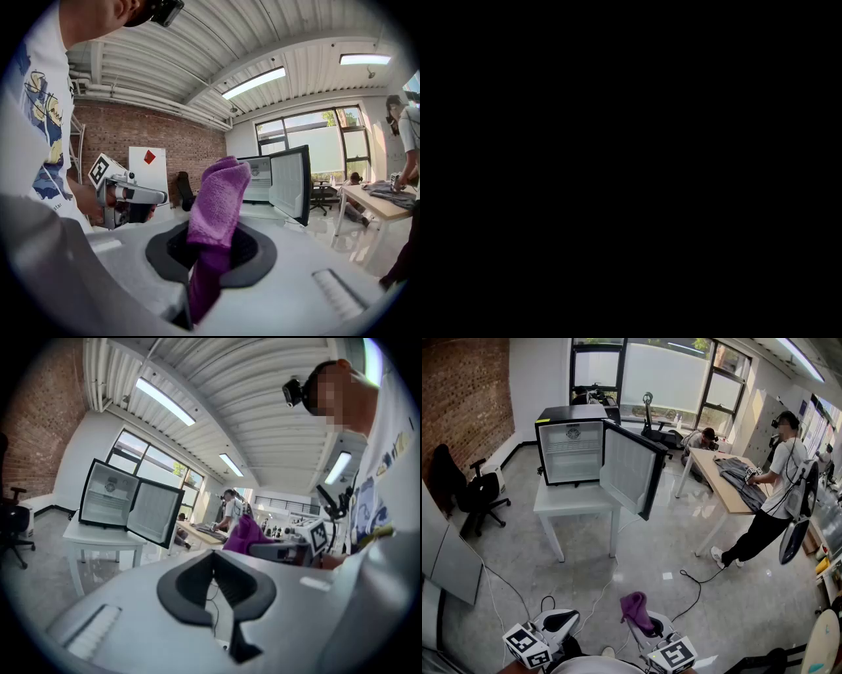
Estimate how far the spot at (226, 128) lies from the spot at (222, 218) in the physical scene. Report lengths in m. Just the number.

3.34

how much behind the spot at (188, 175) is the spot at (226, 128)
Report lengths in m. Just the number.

0.82

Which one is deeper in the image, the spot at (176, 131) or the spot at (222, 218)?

spot at (176, 131)

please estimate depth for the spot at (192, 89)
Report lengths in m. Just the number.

1.71

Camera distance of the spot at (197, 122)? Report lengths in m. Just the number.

2.62

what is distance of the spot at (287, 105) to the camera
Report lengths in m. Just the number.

2.01

